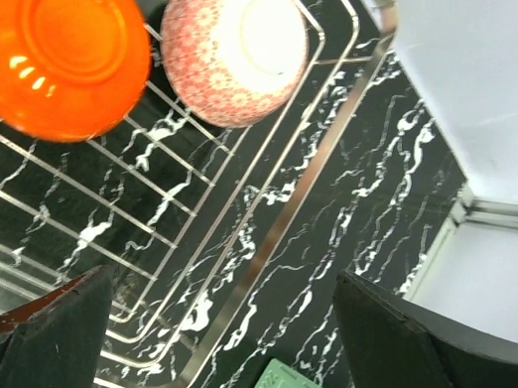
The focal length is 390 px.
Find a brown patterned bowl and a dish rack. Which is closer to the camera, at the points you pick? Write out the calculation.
Brown patterned bowl: pixel (234, 45), depth ~ 25.1 cm
Dish rack: pixel (153, 308), depth ~ 33.9 cm
Compare the depths: 25.1 < 33.9
Closer: brown patterned bowl
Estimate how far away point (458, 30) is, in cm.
37.3
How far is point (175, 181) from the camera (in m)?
0.33
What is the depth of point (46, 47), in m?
0.19
